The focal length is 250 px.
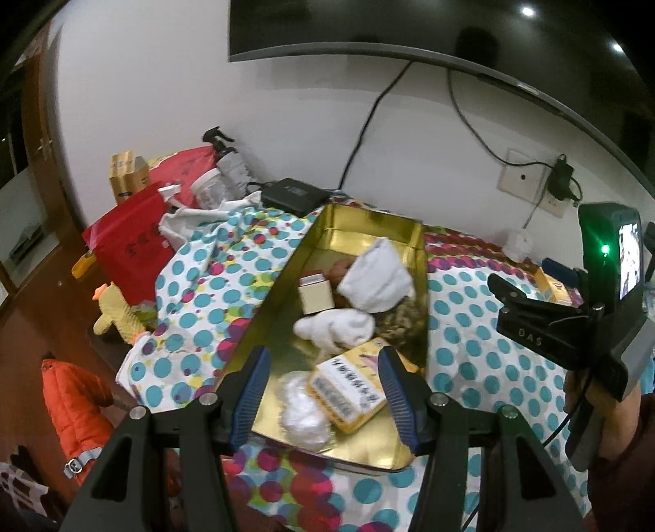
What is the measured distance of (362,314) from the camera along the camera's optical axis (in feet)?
0.742

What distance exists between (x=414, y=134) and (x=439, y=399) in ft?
1.469

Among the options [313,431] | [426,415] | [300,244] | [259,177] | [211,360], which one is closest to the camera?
[426,415]

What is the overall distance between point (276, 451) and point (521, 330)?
211 mm

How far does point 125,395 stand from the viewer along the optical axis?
66.4 cm

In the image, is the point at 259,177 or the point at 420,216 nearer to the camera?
the point at 420,216

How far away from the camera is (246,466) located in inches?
6.47

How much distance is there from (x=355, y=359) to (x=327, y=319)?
0.164ft

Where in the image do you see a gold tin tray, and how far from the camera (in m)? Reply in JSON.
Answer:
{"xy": [328, 229], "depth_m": 0.406}

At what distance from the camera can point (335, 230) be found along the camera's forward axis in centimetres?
40.8

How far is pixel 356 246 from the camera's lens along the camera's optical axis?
38.7 centimetres

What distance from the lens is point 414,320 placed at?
23.1 cm

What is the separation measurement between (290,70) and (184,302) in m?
0.458

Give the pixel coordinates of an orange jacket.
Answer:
(78, 401)

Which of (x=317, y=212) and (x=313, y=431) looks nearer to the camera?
(x=313, y=431)

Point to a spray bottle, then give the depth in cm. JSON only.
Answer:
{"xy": [229, 160], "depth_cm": 46.4}

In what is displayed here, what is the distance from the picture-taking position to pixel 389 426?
19.5 cm

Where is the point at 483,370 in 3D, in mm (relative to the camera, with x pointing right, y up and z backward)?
(187, -103, -236)

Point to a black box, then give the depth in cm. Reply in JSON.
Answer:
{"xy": [293, 194], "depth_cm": 46.3}

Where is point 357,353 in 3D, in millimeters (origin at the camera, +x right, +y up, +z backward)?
(28, -59, -199)

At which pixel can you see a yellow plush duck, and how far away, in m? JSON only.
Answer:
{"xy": [115, 315], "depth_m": 0.372}

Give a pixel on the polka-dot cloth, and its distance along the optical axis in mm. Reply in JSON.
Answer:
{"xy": [471, 368], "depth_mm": 239}

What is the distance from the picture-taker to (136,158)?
1.093 feet
